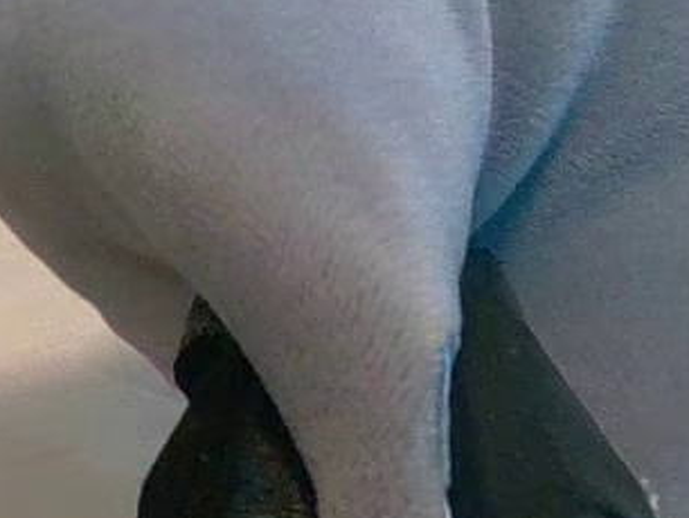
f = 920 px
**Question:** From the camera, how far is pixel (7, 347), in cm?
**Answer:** Approx. 41.6 centimetres.

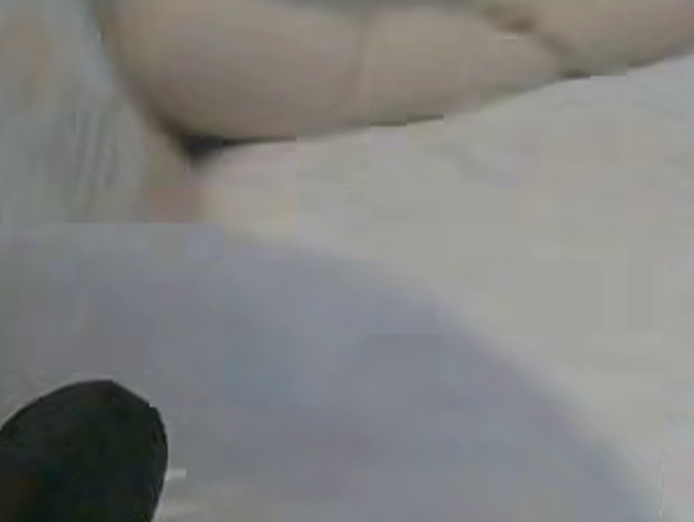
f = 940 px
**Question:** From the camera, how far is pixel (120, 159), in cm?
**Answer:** Approx. 73.8 centimetres.

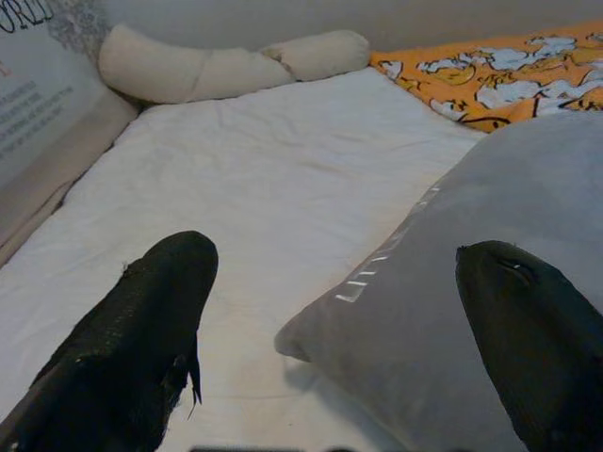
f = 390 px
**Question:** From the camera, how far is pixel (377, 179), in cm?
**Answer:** Approx. 60.1 centimetres.

